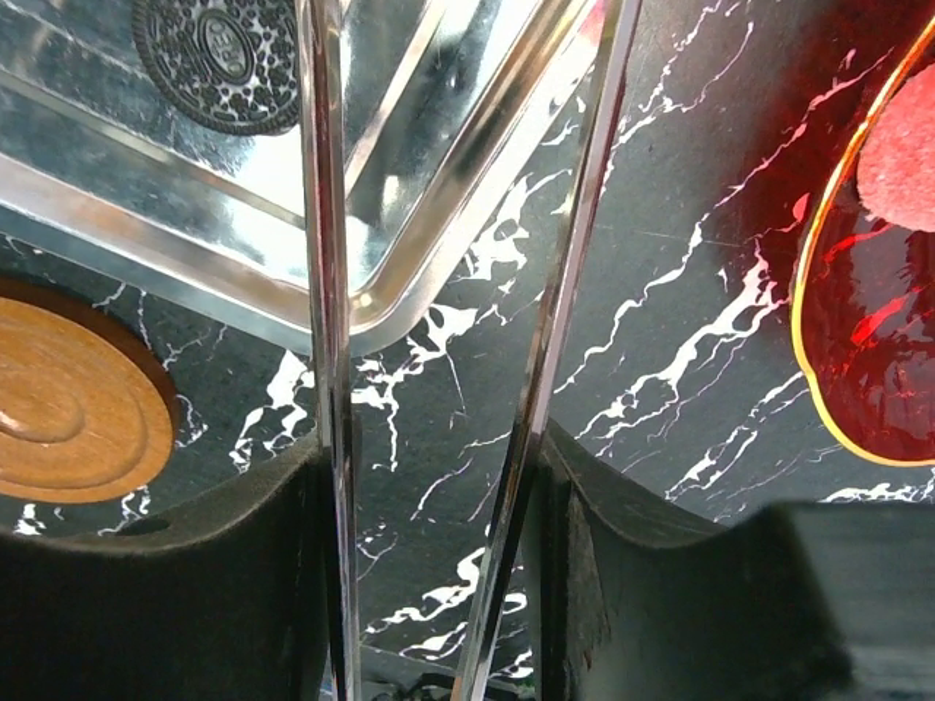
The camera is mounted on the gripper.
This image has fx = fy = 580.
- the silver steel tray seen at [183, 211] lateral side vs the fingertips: left
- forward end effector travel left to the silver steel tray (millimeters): 73
